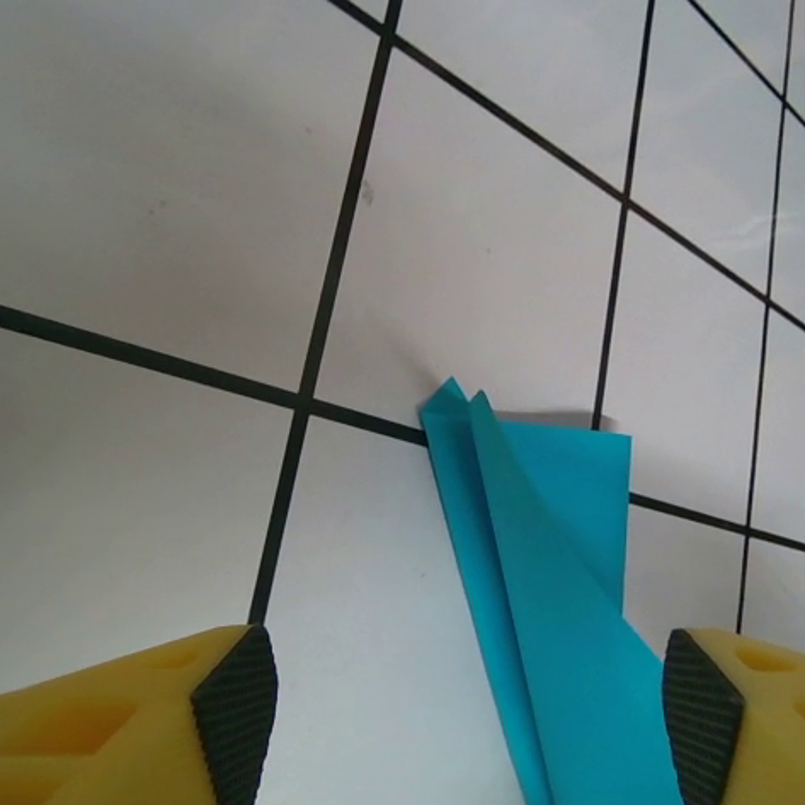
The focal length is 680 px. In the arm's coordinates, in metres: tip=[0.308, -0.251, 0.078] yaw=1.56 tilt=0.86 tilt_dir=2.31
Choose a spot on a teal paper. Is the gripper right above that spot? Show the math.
Teal paper: pixel (533, 494)
Going straight down, the gripper lands at: (261, 588)
Offset right in the image: about 0.073 m
Offset up in the image: about 0.019 m
Image right, in the arm's axes = (cos(yaw), sin(yaw)) = (cos(1.56), sin(1.56)) = (0.011, 1.000)
Image up, in the arm's axes = (-sin(yaw), cos(yaw)) = (-1.000, 0.011)
Move = offset right * image right + offset up * image up = 0.073 * (0.011, 1.000) + 0.019 * (-1.000, 0.011) = (-0.018, 0.073) m
Target = tip + move = (0.308, -0.251) + (-0.018, 0.073) = (0.290, -0.178) m
Length of the move = sqrt((-0.018)^2 + 0.073^2) = 0.075 m
Lined up (within 0.02 m)? 0.075 >= 0.02, so no
